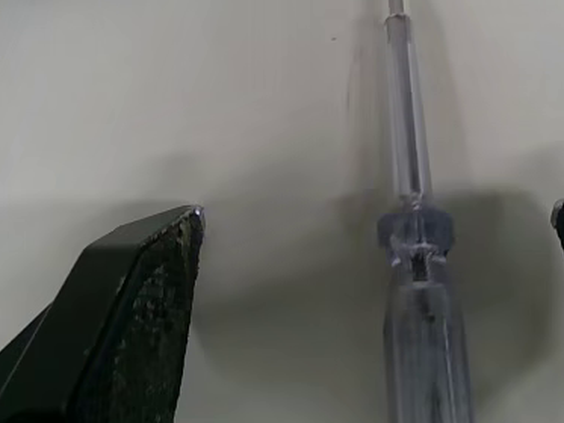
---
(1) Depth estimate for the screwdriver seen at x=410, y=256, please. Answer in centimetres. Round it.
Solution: roughly 10 cm
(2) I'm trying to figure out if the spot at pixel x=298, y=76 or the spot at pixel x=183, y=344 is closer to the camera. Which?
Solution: the spot at pixel x=183, y=344
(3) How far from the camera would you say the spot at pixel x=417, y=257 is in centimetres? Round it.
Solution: roughly 10 cm
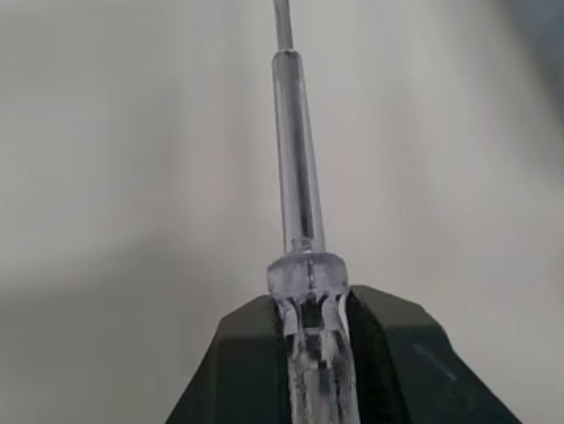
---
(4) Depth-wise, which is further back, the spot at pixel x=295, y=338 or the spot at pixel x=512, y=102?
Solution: the spot at pixel x=512, y=102
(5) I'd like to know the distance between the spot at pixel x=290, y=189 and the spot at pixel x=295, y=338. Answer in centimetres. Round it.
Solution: roughly 3 cm
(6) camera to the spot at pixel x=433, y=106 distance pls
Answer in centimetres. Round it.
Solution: roughly 15 cm
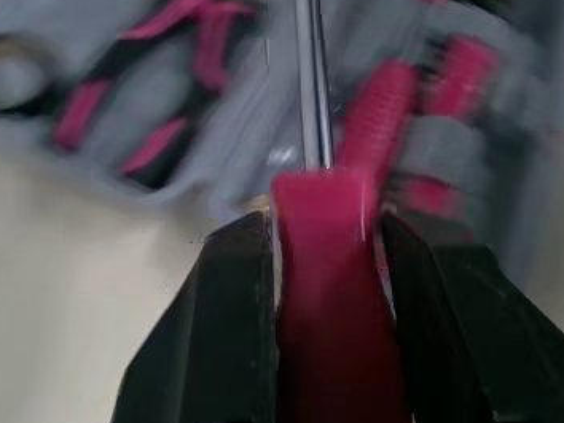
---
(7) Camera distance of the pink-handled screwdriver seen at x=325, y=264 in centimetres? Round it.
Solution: roughly 9 cm
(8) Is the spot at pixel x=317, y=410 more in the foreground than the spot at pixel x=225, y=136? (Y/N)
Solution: Y
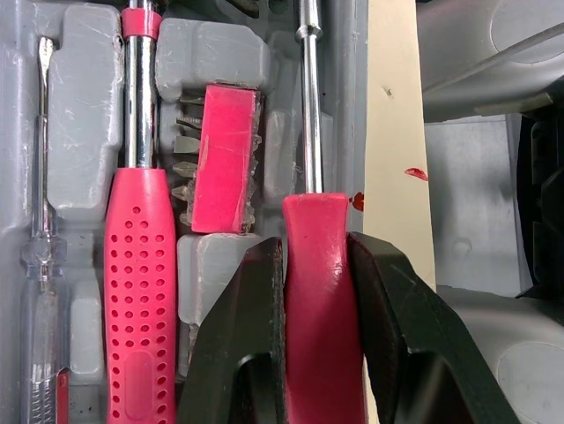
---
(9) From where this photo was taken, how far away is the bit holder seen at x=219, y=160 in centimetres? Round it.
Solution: roughly 10 cm
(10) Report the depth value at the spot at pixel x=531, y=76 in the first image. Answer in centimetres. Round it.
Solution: roughly 11 cm
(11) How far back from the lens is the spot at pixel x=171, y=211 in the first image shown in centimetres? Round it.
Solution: roughly 11 cm
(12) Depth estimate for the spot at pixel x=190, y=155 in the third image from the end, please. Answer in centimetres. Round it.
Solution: roughly 13 cm
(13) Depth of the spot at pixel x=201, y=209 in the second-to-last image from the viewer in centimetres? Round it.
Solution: roughly 22 cm
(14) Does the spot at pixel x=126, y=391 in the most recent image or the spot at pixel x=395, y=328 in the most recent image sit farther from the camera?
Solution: the spot at pixel x=126, y=391 in the most recent image
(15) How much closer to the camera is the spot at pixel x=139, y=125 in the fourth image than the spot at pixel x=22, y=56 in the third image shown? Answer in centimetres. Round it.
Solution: 13 cm
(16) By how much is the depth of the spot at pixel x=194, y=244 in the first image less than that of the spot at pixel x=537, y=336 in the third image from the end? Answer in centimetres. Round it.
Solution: 2 cm
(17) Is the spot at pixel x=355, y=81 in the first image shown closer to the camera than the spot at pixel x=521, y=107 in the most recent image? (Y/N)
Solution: Y
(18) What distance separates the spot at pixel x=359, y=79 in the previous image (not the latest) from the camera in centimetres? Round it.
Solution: roughly 26 cm
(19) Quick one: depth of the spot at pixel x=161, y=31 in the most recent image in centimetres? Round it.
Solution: roughly 10 cm
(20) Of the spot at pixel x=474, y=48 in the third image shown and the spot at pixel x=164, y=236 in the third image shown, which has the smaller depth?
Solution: the spot at pixel x=164, y=236 in the third image shown
